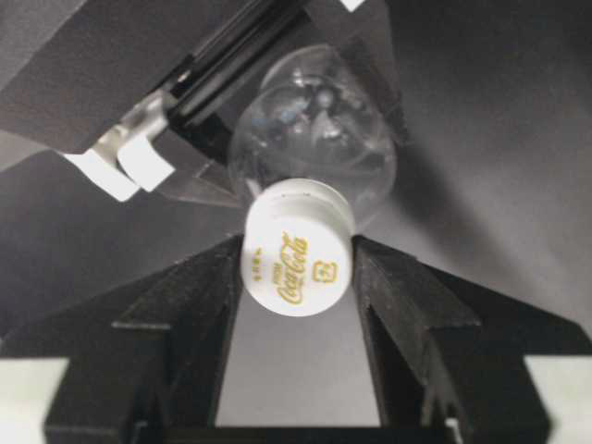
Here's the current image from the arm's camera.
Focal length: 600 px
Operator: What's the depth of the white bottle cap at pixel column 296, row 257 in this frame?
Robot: 0.17 m.
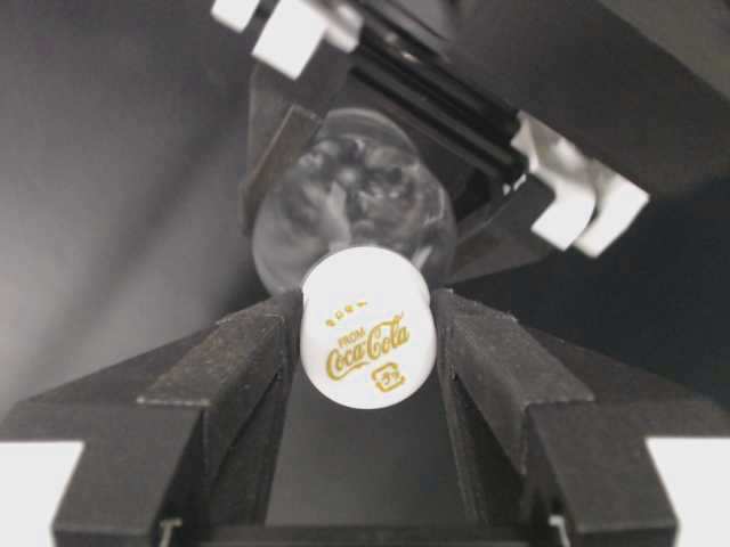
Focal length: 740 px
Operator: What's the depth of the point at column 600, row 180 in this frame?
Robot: 0.24 m.
